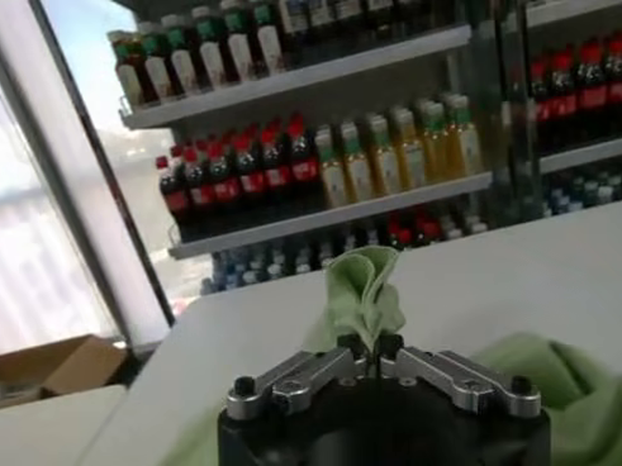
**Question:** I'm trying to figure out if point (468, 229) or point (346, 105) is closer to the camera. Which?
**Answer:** point (468, 229)

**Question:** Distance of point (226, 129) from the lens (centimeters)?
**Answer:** 139.7 centimetres

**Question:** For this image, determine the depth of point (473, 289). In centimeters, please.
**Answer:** 45.5 centimetres

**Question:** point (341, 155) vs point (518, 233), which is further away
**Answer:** point (341, 155)

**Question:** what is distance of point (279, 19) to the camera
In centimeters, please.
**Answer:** 103.3 centimetres

